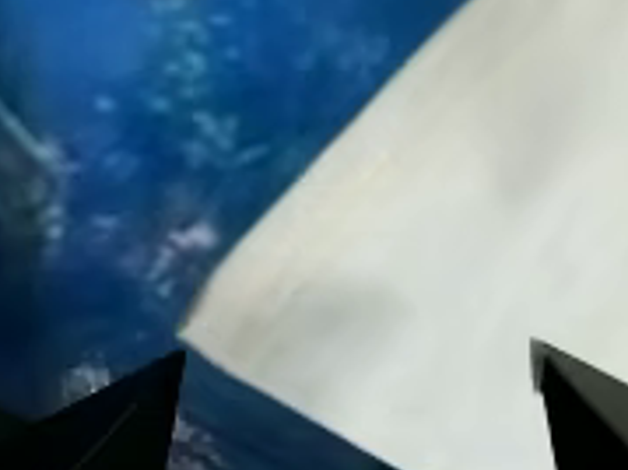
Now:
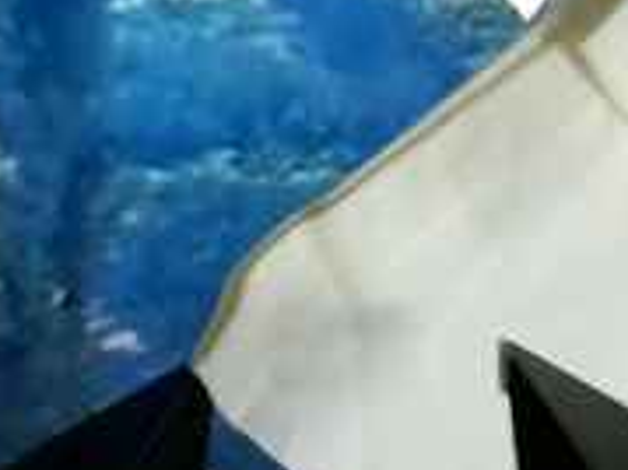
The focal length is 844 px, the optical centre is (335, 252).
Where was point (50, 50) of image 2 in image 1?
out of view
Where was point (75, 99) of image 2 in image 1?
out of view
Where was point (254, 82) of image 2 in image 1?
out of view
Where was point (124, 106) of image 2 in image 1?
out of view
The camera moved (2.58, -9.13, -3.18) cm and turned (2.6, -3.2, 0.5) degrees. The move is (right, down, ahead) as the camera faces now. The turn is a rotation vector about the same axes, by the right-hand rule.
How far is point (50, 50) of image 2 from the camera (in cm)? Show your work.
In image 1: out of view, so can't triangulate
Depth by eye ≈ 15.1 cm
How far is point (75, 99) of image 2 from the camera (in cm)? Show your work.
In image 1: out of view, so can't triangulate
Depth by eye ≈ 15.5 cm
